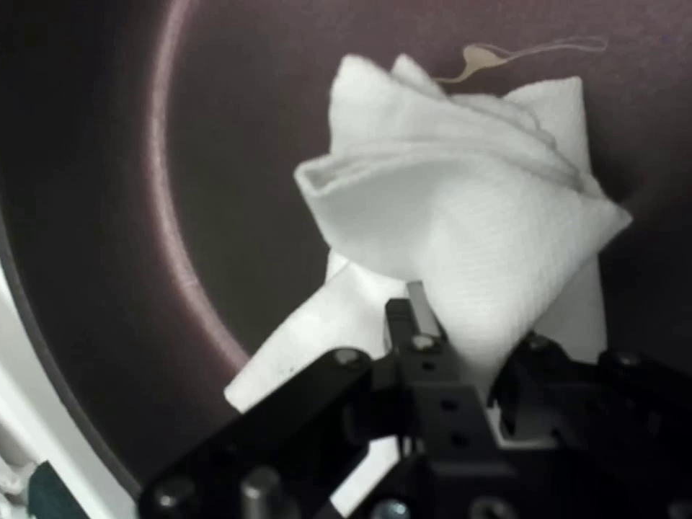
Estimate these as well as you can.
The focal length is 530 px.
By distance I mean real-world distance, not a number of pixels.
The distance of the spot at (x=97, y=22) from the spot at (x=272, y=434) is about 18 cm.
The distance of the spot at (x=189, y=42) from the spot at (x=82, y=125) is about 6 cm.
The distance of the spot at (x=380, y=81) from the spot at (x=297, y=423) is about 10 cm.
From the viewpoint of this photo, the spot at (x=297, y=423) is 10 cm away.
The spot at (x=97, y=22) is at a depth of 21 cm.
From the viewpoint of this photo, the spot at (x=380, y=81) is 15 cm away.
